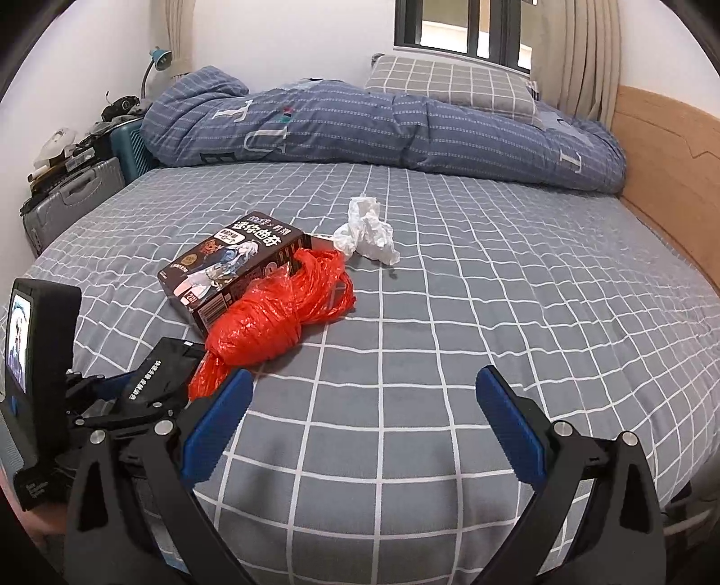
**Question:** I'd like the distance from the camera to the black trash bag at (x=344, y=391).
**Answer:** This image doesn't seem to have a black trash bag in it.

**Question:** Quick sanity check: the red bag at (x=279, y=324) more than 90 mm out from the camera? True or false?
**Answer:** true

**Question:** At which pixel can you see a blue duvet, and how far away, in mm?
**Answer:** (x=383, y=126), 636 mm

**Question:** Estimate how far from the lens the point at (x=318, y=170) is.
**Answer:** I'd say 669 mm.

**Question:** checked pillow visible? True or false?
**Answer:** true

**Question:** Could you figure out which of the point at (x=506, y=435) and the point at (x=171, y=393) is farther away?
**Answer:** Farther: the point at (x=171, y=393)

